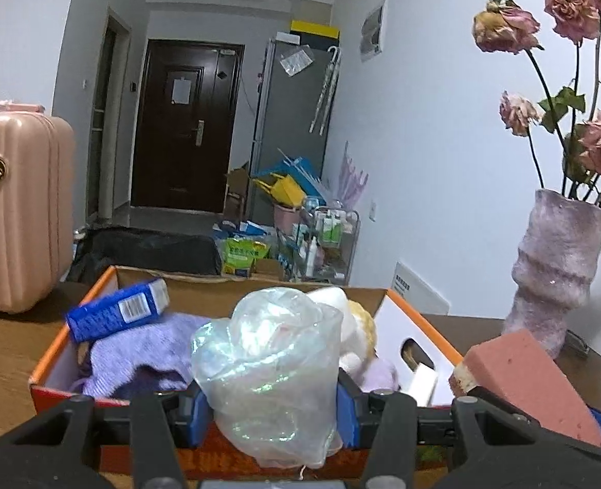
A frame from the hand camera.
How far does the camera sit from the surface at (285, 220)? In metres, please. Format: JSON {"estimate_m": 2.63}
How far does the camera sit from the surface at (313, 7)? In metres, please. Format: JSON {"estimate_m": 3.23}
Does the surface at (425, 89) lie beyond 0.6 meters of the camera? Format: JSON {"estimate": true}
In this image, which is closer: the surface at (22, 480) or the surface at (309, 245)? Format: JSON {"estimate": "surface at (22, 480)"}
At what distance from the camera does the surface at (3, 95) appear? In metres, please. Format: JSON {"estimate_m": 1.95}
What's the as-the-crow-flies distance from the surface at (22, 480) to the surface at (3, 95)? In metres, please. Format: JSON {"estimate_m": 2.98}
